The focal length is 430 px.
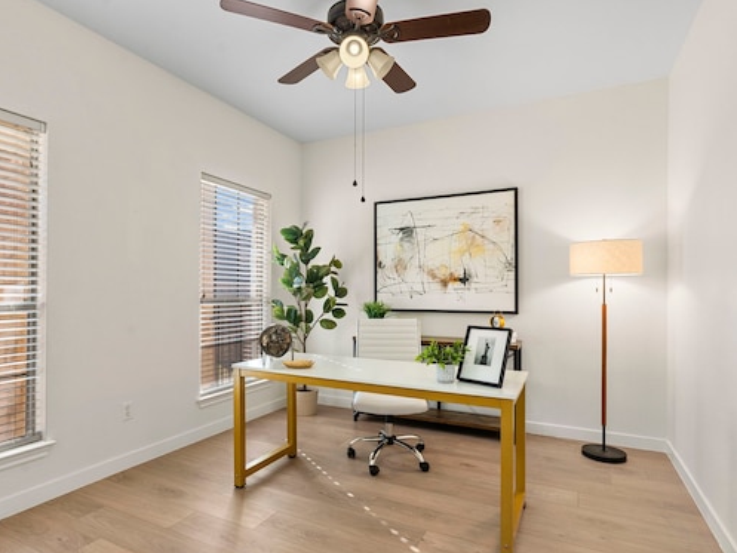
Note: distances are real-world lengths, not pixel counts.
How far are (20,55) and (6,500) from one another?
2.40 m

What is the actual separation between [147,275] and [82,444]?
1.16 meters

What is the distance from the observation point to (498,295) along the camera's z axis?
3797 millimetres

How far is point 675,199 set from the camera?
3132 millimetres

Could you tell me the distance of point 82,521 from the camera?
214 cm

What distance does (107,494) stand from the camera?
7.99ft

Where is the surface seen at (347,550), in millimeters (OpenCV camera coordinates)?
(-99, 1283, 1946)

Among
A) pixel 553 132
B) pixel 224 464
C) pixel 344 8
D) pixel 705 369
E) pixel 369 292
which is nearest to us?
pixel 344 8

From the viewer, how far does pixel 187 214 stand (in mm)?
3331

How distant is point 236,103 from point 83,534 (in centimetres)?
326

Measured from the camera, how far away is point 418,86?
3433mm

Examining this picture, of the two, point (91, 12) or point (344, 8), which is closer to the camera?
point (344, 8)

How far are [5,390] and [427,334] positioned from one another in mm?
3168

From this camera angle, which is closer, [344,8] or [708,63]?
[344,8]

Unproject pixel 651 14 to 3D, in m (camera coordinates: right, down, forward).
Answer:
(1.64, -1.52, 2.59)

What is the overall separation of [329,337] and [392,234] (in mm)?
1280

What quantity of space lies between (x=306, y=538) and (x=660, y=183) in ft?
11.4

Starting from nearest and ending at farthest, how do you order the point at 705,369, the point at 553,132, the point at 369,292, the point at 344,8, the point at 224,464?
the point at 344,8 → the point at 705,369 → the point at 224,464 → the point at 553,132 → the point at 369,292

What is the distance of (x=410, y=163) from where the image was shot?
4.23m

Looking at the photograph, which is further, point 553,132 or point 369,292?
point 369,292

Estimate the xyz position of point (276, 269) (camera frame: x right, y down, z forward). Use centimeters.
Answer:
(-96, -7, 440)

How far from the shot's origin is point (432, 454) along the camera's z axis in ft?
10.3

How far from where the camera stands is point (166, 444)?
3087 millimetres
